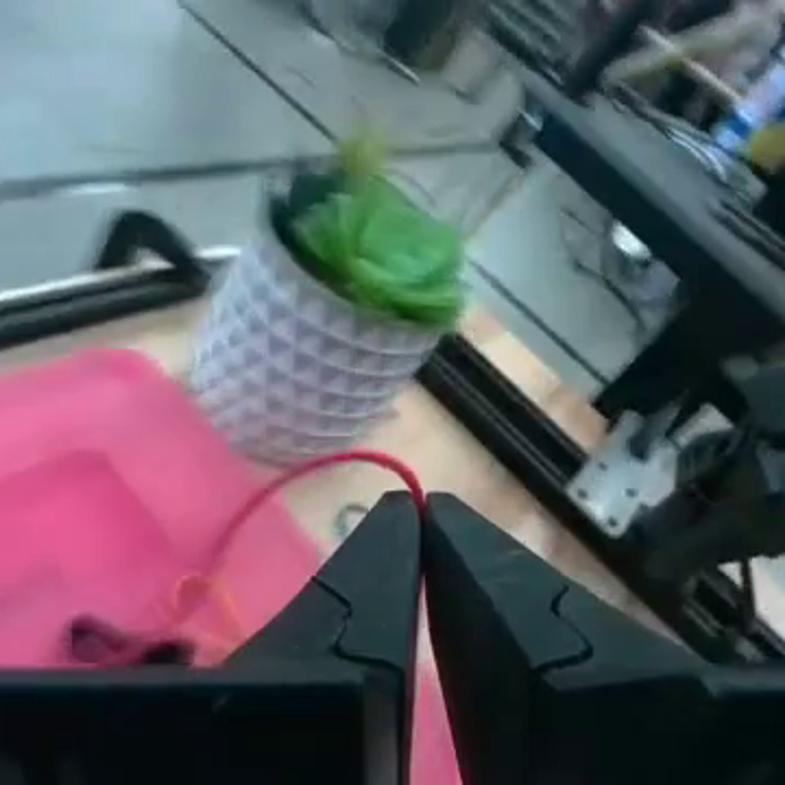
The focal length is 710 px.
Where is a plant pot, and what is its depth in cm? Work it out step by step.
Pixel: (304, 369)
Opposite edges: (212, 306), (381, 417)
Apparent size = √((381 − 212)² + (417 − 306)²) = 202 px
True size ≈ 11.5 cm
Distance = focal length × true size / apparent size = 710 × 11.5 / 202 = 40.4 cm
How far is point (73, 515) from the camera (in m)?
0.343
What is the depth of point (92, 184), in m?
1.892
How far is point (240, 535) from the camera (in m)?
0.359
